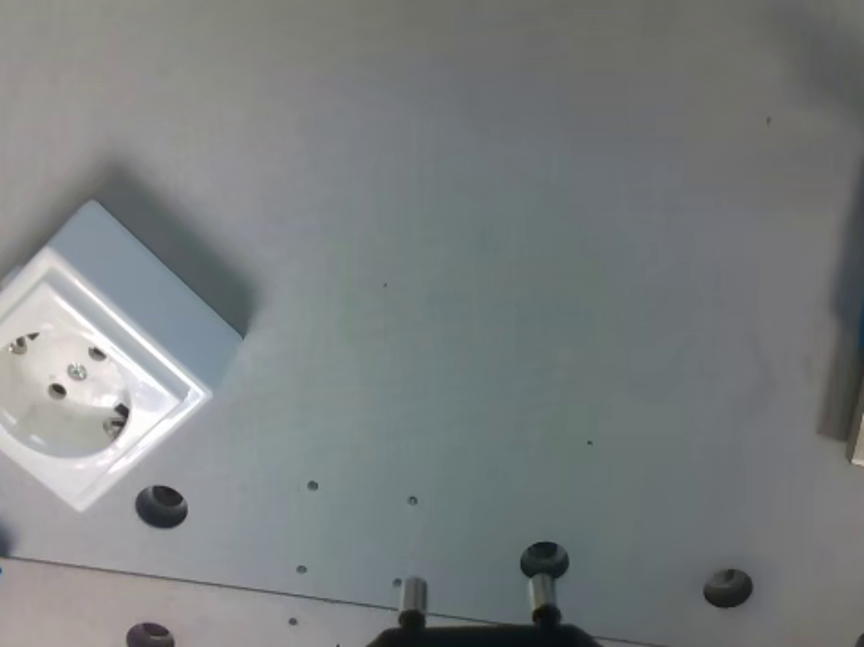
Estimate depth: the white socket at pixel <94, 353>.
33.1 centimeters
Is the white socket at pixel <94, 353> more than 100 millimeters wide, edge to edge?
No
